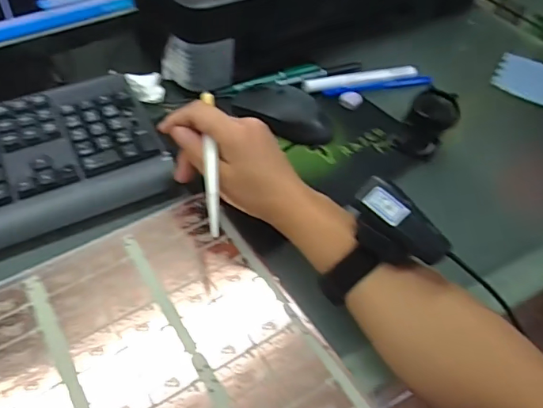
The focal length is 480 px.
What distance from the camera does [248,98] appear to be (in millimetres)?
521

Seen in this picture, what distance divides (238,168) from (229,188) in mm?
18

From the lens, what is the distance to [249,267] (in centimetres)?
40.5

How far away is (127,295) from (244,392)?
0.387 feet

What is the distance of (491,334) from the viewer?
33.8 cm

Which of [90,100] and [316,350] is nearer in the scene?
[316,350]

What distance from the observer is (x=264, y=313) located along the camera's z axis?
1.255ft

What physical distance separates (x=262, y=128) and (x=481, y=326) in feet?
0.694

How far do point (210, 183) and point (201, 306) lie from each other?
0.099 meters

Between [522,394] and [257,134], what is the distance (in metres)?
0.248

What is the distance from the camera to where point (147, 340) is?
0.355m

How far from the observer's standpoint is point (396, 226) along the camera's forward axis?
34.2 cm

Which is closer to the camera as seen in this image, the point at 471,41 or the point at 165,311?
the point at 165,311

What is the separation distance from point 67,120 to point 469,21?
788 millimetres

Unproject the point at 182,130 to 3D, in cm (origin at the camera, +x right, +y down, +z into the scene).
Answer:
(-7.6, -6.2, 38.9)

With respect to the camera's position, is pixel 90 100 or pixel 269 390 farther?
pixel 90 100

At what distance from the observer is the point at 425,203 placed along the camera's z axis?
65.9 cm

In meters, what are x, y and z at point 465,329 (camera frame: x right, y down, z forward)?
(0.126, 0.082, 0.340)

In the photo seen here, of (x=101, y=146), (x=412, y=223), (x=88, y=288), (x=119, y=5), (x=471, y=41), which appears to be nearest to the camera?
(x=412, y=223)

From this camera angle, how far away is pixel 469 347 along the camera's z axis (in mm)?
337

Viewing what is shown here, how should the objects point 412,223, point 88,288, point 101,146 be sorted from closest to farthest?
point 412,223
point 88,288
point 101,146

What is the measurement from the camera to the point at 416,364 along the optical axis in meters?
0.349

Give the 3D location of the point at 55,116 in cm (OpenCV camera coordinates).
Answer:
(-21.6, -8.8, 44.8)
